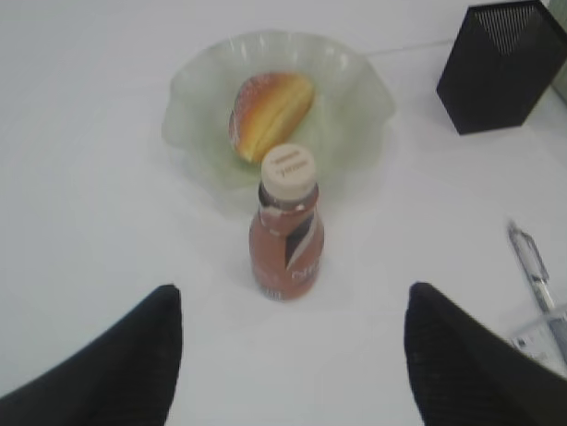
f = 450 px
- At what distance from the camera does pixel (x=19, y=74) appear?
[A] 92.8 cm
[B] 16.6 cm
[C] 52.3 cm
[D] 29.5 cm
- C
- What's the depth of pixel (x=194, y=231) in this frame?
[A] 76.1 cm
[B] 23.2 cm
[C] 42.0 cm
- C
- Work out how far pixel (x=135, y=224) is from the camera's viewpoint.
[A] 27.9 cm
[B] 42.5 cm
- B
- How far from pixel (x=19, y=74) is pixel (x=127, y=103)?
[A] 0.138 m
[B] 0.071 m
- A
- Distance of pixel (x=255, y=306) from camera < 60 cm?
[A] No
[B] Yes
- B
